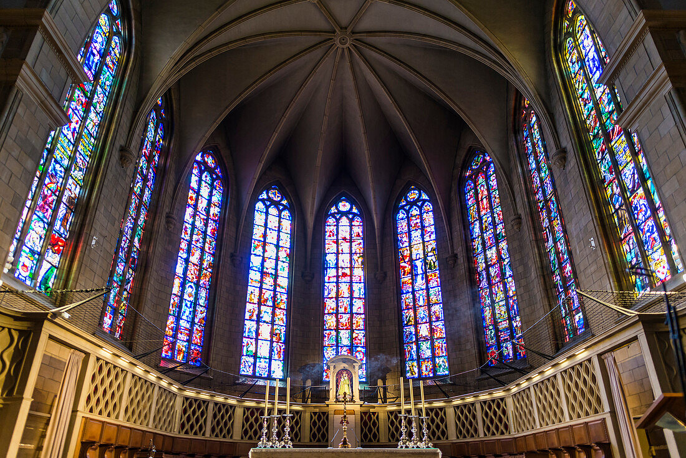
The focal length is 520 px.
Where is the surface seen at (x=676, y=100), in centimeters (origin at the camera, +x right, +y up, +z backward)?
(586, 225, -916)

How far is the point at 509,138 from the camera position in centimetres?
1864

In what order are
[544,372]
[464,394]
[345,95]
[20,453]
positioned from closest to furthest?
[20,453] → [544,372] → [464,394] → [345,95]

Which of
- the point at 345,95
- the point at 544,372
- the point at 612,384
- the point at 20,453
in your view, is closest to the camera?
the point at 20,453

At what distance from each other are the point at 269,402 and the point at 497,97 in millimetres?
13434

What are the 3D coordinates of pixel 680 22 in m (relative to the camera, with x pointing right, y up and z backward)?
(6.24, 3.82, -9.67)

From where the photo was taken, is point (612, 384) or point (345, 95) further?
point (345, 95)

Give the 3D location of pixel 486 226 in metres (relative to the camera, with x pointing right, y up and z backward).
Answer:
(5.38, 0.11, -19.56)

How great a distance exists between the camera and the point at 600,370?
1111 centimetres

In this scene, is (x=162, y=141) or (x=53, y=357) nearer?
(x=53, y=357)

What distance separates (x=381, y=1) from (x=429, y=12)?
1695mm

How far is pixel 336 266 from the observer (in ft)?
72.0

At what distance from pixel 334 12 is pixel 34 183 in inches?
483

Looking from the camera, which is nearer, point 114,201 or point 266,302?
point 114,201

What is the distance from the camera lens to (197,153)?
61.7 feet

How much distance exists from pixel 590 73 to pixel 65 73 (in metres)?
12.2

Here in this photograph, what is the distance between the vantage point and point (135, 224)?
15.7 m

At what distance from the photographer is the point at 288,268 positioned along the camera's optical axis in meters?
21.5

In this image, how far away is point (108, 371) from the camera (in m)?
12.1

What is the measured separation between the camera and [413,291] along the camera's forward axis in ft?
68.4

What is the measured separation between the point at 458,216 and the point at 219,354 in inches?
413

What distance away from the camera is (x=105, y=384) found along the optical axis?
11914 mm

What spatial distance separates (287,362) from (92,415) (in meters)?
8.99
